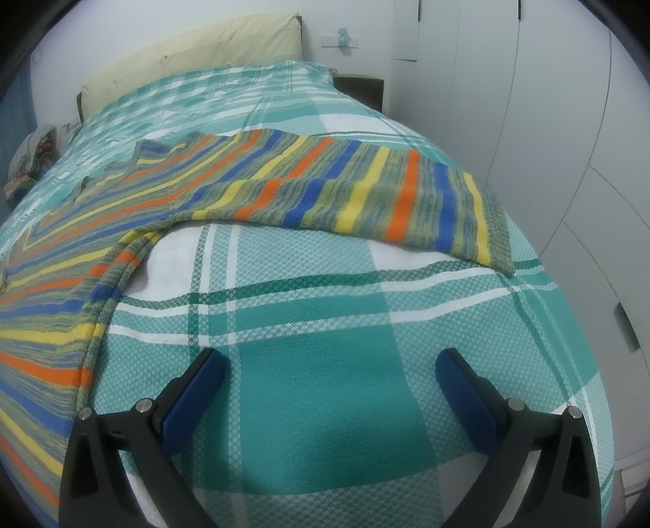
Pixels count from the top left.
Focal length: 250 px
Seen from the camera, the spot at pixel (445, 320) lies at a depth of 10.8 centimetres.
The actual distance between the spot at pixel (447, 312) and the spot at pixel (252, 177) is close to 16.5 centimetres.
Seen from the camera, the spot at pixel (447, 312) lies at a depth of 11.0 centimetres.
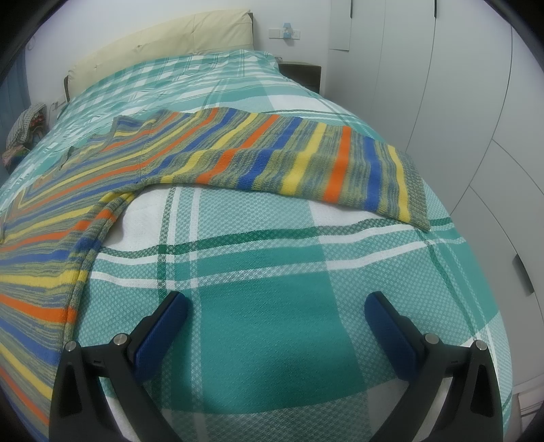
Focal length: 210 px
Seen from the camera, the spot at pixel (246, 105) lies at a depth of 24.5 centimetres.
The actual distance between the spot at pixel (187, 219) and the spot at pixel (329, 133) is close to 15.4 centimetres.
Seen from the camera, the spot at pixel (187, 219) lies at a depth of 12.8 centimetres.
